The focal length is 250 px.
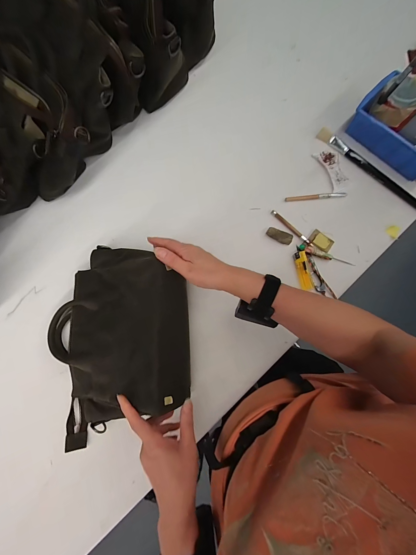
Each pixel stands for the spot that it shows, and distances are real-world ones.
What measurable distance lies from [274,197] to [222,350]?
1.088 feet

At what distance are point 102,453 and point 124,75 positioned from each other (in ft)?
2.188

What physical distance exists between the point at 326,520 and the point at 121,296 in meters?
0.366

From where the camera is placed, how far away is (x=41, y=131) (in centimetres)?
42.3

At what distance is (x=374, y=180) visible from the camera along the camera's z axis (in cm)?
52.3

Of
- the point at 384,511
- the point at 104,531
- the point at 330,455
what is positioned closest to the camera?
the point at 384,511

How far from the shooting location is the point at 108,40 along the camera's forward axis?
0.394 metres

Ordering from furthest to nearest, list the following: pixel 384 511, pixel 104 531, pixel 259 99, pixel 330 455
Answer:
pixel 259 99 → pixel 104 531 → pixel 330 455 → pixel 384 511

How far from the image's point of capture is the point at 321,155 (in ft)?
1.773

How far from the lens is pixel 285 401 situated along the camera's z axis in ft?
1.171

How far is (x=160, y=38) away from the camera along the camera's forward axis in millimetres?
416

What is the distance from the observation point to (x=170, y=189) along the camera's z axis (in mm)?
539

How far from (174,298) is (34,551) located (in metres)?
0.482

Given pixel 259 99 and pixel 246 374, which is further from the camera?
pixel 259 99

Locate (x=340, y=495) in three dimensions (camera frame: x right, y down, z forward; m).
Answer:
(0.094, 0.154, 0.175)

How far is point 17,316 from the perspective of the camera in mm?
485

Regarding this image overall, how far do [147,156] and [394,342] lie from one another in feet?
1.808

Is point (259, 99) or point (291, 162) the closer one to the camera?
point (291, 162)

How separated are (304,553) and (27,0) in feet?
2.639

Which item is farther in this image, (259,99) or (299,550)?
(259,99)

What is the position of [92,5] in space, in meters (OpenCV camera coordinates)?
(-0.185, -0.434, 0.396)

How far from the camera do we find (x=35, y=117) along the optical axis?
41.3 cm

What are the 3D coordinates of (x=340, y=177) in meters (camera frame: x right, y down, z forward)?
(0.281, -0.212, 0.526)
